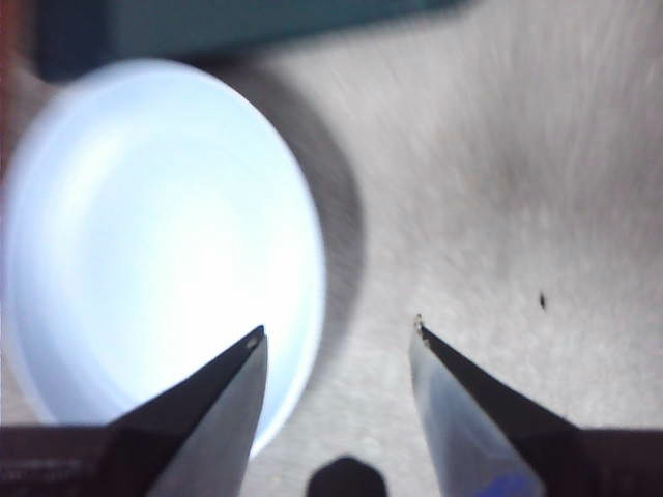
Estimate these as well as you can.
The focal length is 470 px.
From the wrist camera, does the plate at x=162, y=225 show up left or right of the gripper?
Left
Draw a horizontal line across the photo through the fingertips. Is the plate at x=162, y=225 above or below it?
Above
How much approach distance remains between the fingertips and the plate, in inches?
Approx. 5.2 inches
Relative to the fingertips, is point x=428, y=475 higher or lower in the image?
Lower
